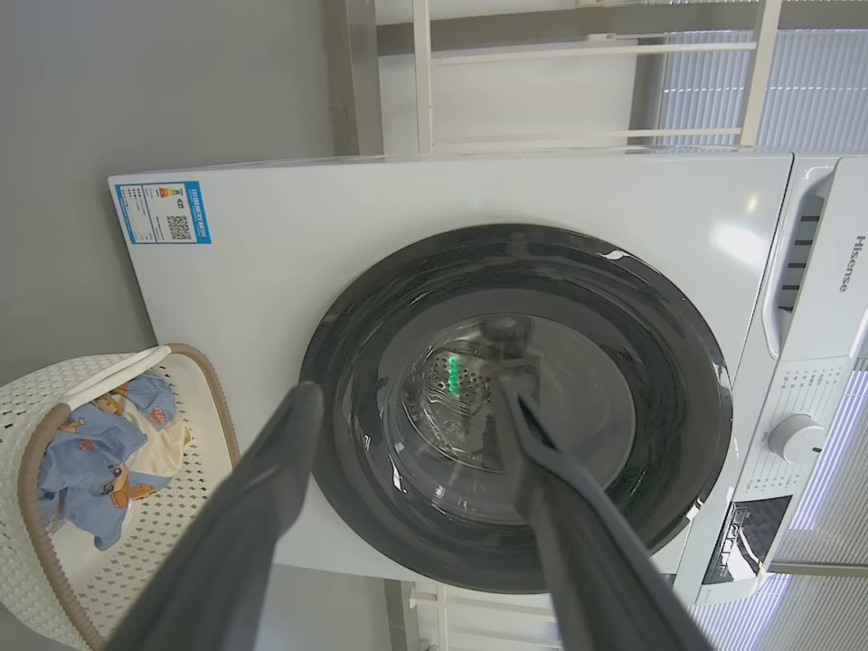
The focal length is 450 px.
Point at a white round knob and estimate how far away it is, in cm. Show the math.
Position in the image: (796, 438)
Edges: (776, 424), (820, 453)
Apparent size = sqrt((820 - 776)^2 + (453 - 424)^2) = 53 px
True size: about 5.5 cm
Depth = focal length * true size / apparent size = 450 * 5.5 / 53 = 46.7 cm
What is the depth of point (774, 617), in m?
1.514
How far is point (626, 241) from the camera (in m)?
0.408
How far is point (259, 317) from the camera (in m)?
0.503
